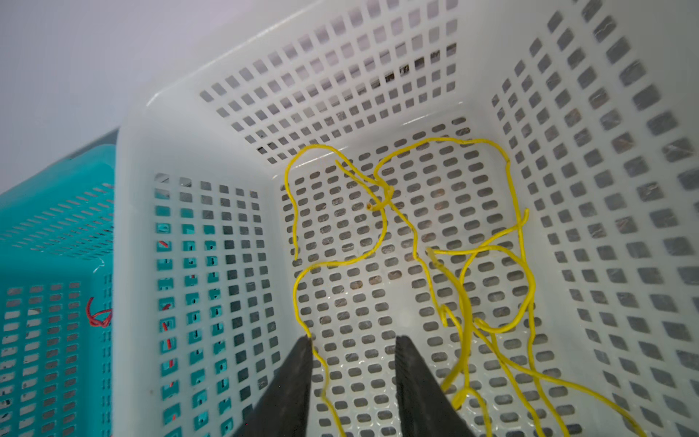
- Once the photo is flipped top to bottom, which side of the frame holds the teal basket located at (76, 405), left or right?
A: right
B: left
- B: left
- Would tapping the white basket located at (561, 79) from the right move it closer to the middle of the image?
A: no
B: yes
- B: yes
